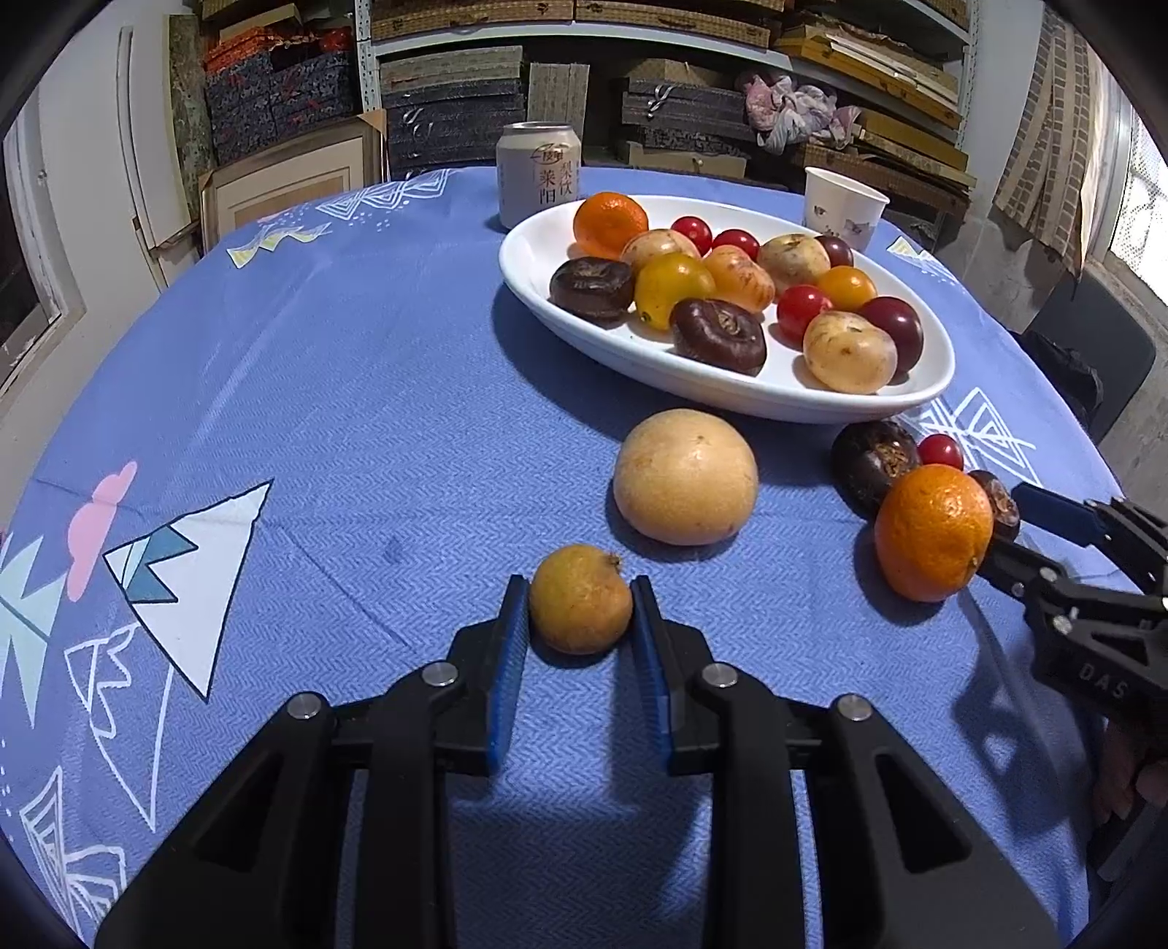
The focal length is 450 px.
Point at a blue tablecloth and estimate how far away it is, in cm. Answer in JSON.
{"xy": [329, 380], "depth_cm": 19.3}
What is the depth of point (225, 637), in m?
0.111
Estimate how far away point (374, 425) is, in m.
0.173
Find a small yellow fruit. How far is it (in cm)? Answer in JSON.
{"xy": [581, 601], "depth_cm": 10.7}
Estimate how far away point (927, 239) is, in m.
1.022
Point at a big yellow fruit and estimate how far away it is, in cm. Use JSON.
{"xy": [685, 477], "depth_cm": 12.1}
